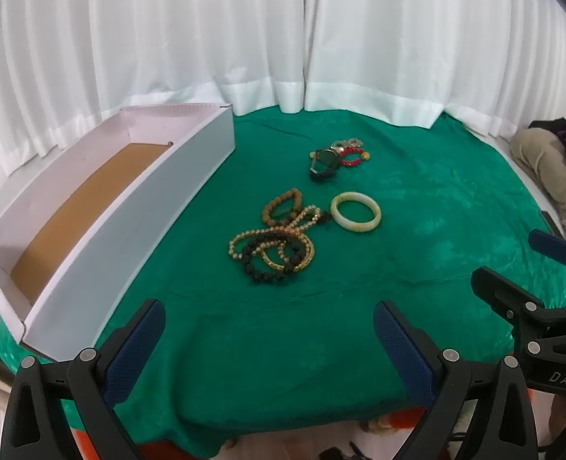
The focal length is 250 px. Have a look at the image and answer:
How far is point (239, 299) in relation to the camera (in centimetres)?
25.7

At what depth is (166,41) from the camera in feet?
1.537

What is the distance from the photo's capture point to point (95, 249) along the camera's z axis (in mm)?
197

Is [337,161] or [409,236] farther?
[337,161]

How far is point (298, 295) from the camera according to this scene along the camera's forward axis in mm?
261

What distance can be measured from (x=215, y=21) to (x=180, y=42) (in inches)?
4.49

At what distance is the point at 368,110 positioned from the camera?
2.062 ft

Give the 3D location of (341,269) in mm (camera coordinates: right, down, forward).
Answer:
(70, 47, 287)

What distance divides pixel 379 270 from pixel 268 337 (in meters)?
0.154

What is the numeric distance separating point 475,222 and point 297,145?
384 mm

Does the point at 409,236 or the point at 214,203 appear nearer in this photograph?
the point at 409,236

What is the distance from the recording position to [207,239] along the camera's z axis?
0.315 m

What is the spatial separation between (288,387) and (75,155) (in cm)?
55.2

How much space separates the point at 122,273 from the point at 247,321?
16.0 cm

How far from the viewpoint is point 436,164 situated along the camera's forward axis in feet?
1.519

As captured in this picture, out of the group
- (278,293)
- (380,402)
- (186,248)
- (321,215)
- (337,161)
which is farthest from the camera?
(337,161)

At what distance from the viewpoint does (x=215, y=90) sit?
0.606 meters

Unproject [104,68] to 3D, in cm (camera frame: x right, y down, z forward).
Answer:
(-49.6, -46.0, 44.7)

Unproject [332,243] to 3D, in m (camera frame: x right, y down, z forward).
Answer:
(0.064, 0.017, 0.316)

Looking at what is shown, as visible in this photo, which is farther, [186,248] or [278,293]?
[186,248]

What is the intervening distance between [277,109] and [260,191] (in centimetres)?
37.0

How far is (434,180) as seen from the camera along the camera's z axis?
1.369 feet

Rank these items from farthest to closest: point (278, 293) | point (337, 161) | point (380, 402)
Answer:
1. point (337, 161)
2. point (278, 293)
3. point (380, 402)
